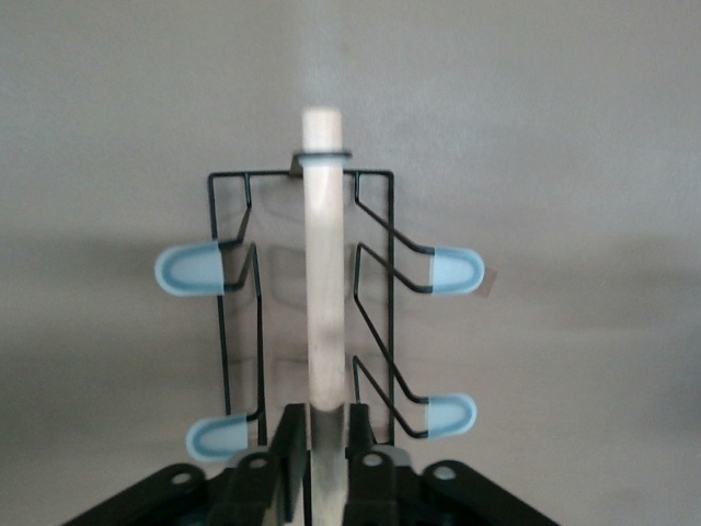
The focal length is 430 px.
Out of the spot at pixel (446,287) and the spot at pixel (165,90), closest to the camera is the spot at pixel (446,287).
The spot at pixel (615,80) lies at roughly 33.3 cm from the camera.
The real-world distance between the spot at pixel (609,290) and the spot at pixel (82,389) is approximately 43.4 cm.
